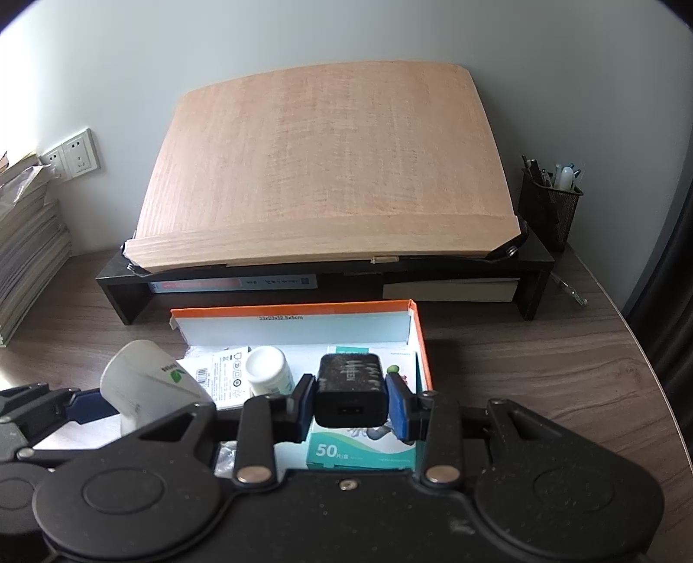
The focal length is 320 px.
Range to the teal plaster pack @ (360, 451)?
189 mm.

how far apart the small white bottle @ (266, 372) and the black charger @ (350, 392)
102 mm.

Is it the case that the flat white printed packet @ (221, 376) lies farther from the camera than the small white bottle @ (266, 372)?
Yes.

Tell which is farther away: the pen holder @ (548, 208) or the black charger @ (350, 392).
The pen holder.

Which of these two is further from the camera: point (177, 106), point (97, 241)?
Point (97, 241).

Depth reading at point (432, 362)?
278 mm.

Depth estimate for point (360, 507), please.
49 mm.

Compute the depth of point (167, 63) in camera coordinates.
310 mm.

